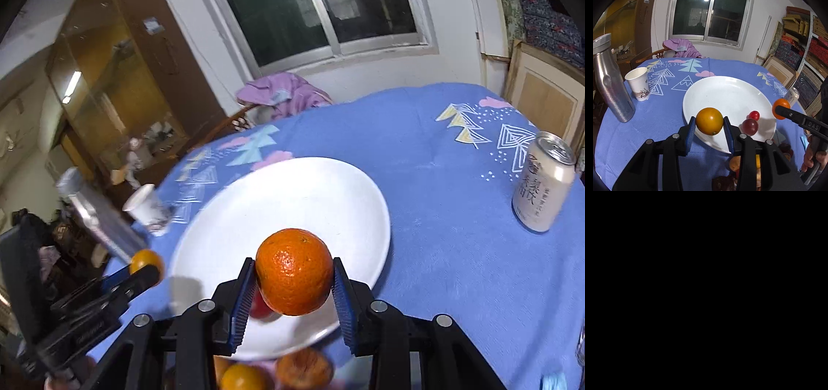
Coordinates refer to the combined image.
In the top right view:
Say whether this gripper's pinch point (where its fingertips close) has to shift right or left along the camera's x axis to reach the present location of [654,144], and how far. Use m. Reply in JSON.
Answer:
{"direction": "left", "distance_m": 0.048}

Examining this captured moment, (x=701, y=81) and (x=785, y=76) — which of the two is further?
(x=785, y=76)

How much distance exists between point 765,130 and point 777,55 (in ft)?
5.414

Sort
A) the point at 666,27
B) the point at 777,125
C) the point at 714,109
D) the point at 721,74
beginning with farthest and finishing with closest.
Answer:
the point at 666,27 > the point at 721,74 > the point at 777,125 > the point at 714,109

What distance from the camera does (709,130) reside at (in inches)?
4.01

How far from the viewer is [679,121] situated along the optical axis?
0.201 metres

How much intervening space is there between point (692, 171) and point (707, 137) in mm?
78

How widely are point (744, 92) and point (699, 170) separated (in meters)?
0.274

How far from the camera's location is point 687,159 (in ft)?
0.463

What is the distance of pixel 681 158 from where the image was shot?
140 millimetres

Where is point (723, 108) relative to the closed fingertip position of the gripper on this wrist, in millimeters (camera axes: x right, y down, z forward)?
(40, -2, 111)

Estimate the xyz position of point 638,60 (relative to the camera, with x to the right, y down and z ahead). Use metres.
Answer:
(-0.682, -0.348, 0.622)

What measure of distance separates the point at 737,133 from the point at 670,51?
122.2 cm

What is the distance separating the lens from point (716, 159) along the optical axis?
0.148 metres

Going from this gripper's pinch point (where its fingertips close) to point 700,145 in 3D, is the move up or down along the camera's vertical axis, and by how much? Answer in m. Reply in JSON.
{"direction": "down", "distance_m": 0.066}

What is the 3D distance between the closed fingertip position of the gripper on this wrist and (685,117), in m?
0.063

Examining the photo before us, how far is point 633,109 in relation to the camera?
0.181 meters

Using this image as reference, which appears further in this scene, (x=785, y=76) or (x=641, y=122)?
(x=785, y=76)

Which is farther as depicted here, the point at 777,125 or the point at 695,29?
the point at 695,29

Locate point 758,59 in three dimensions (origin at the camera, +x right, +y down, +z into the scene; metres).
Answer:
(0.878, -0.660, 1.319)

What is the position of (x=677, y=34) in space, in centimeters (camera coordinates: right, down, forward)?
(-48.9, -95.7, 107.9)

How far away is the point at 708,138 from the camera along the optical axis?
0.159 metres

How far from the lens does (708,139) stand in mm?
154

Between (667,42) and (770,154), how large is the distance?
1.131 m

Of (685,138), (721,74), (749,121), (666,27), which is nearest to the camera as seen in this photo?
(685,138)

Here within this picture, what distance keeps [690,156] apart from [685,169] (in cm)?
3.0

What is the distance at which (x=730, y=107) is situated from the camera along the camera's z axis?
0.814 ft
